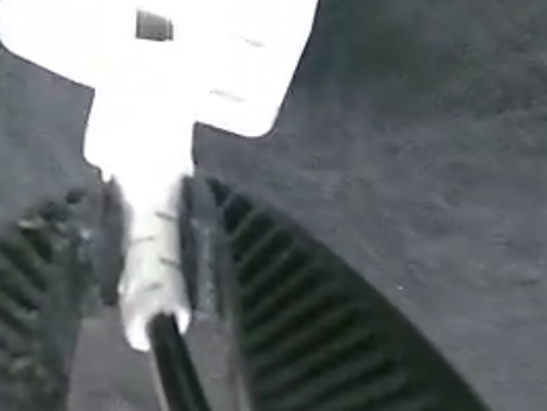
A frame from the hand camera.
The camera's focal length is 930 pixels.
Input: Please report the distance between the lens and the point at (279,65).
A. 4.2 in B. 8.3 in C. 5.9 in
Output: C. 5.9 in
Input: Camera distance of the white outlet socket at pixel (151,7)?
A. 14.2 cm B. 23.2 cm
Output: A. 14.2 cm
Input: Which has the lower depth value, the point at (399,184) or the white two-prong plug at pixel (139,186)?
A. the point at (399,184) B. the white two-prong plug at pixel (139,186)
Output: B. the white two-prong plug at pixel (139,186)
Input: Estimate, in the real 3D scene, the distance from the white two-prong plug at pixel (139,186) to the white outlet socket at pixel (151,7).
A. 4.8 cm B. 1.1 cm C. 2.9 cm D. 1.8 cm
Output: C. 2.9 cm
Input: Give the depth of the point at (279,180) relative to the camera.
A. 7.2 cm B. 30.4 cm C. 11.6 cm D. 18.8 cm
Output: D. 18.8 cm
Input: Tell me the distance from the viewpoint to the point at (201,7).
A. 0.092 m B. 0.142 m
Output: B. 0.142 m
